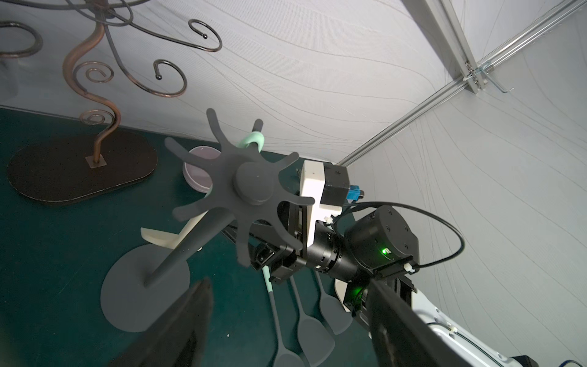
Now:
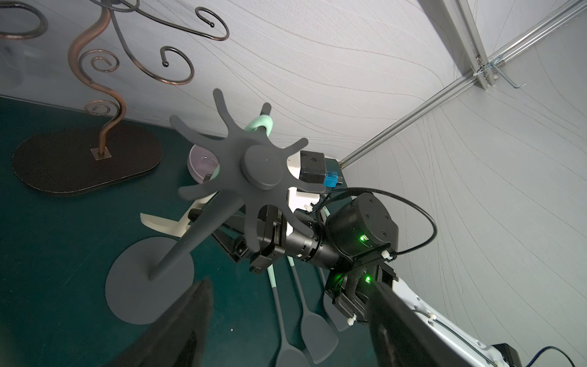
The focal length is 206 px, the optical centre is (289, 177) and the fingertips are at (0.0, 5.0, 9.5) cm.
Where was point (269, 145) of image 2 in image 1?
[260, 161]
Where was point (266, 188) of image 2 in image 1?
[257, 204]
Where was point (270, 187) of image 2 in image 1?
[260, 202]
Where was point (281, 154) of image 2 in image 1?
[272, 169]
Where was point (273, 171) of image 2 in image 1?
[263, 187]
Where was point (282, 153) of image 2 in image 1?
[273, 169]
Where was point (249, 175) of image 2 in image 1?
[241, 192]
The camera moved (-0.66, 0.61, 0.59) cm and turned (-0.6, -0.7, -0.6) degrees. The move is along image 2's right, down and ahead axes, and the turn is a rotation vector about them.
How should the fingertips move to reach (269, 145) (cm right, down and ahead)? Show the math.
Same point in image 1: (260, 161)
Lens distortion: small, but non-square pixels can throw off triangulation
Depth ≈ 15.5 cm
Right of the camera = (x - centre x) × depth / focal length = (269 - 289) × 15.5 / 206 = -1.5 cm
Down from the camera = (y - centre y) × depth / focal length = (145 - 177) × 15.5 / 206 = -2.4 cm
Offset = (right, down, depth) - fingertips = (-1.5, -2.4, 15.5) - (0.0, 5.0, 9.5) = (-1.5, -7.4, 6.0) cm
If I closed now, would that point be between the fingertips? no
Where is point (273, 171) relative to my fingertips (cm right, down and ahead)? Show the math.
Same point in image 1: (263, 187)
Lens distortion: small, but non-square pixels can throw off triangulation
Depth ≈ 14.5 cm
Right of the camera = (x - centre x) × depth / focal length = (273 - 289) × 14.5 / 206 = -1.1 cm
Down from the camera = (y - centre y) × depth / focal length = (171 - 177) × 14.5 / 206 = -0.4 cm
Offset = (right, down, depth) - fingertips = (-1.1, -0.4, 14.5) - (0.0, 5.0, 9.5) = (-1.1, -5.4, 5.0) cm
If I closed now, would that point be between the fingertips? no
